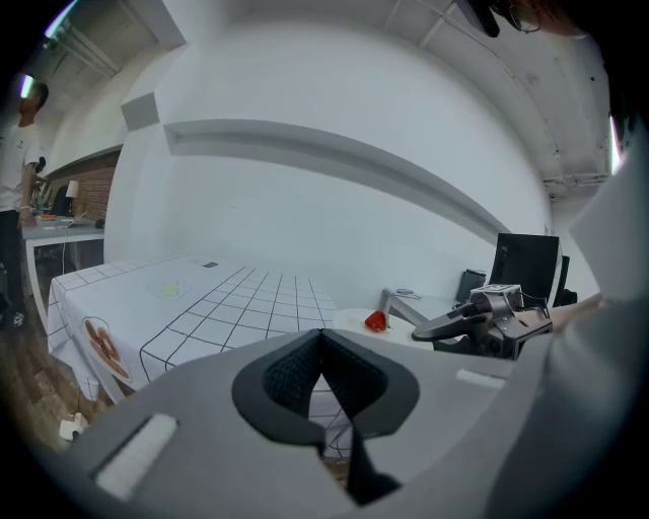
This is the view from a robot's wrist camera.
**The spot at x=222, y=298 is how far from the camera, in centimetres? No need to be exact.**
Approximately 35 cm

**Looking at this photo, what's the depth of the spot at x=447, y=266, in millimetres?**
Approximately 946 mm

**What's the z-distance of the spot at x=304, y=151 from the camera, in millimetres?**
Approximately 717 mm

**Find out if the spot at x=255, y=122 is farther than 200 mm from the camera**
Yes

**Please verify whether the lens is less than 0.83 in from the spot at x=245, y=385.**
No

